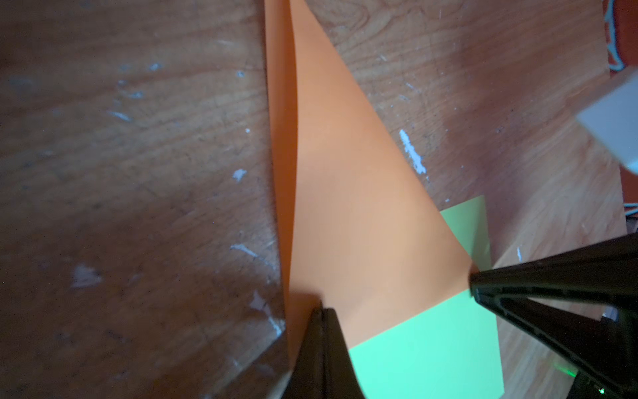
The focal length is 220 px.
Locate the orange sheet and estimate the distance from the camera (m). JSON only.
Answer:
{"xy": [345, 207], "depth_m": 0.100}

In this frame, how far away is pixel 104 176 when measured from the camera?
65mm

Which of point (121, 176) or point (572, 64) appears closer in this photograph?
point (121, 176)

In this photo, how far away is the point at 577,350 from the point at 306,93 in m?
0.193

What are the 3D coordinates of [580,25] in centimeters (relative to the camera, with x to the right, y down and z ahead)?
(27.6, -16.8, 23.5)

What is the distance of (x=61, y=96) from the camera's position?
0.200ft

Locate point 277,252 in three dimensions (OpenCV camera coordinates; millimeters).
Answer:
(-17, 21, 89)

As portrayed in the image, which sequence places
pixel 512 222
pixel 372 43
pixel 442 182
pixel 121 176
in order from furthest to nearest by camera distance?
pixel 512 222, pixel 442 182, pixel 372 43, pixel 121 176

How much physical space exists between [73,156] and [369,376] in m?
0.139

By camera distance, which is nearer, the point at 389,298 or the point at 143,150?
the point at 143,150

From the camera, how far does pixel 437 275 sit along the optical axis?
131mm

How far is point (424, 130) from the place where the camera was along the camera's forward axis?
0.127 m

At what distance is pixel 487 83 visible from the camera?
0.513 ft

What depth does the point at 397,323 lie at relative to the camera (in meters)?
0.117

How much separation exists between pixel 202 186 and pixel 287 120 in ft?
0.127

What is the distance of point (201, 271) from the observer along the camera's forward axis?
7.7 cm

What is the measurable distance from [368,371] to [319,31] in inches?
5.82

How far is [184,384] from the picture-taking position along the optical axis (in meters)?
0.075
